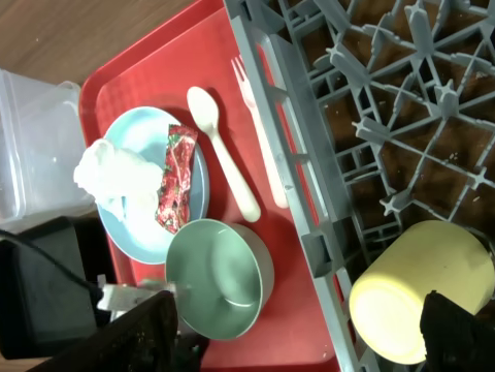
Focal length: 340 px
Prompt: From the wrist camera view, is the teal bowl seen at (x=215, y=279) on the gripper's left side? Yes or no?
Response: yes

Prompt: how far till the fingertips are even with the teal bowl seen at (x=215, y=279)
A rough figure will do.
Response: 0.22 m

